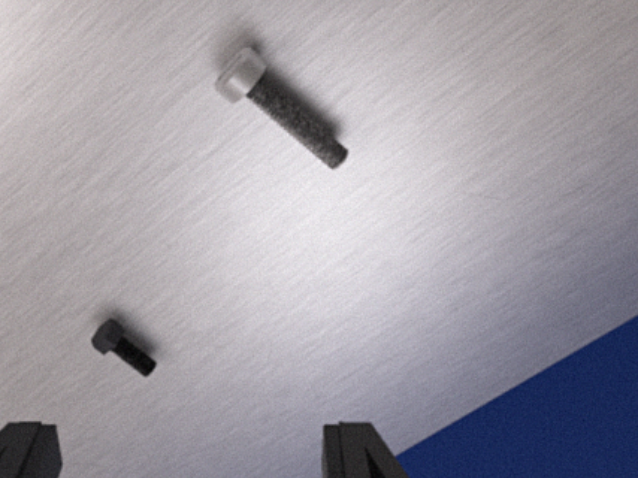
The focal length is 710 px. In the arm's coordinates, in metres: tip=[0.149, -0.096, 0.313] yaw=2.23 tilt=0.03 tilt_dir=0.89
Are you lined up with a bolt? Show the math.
Bolt: pixel (277, 106)
Spot straight below the gripper: (242, 6)
Gap right in the picture ≈ 0.014 m
Gap up in the picture ≈ -0.037 m
Picture right, in the arm's axes = (cos(yaw), sin(yaw)) = (cos(2.23), sin(2.23)) = (-0.612, 0.790)
Picture up, in the arm's axes = (-sin(yaw), cos(yaw)) = (-0.790, -0.612)
Move = gap right × picture right + gap up × picture up = 0.014 × (-0.612, 0.790) + (-0.037) × (-0.790, -0.612) = (0.021, 0.034) m
Target = tip + move = (0.149, -0.096) + (0.021, 0.034) = (0.170, -0.062) m
Distance to move = √(0.021² + 0.034²) = 0.040 m
Lined up (within 0.02 m)? 0.040 ≥ 0.02, so no
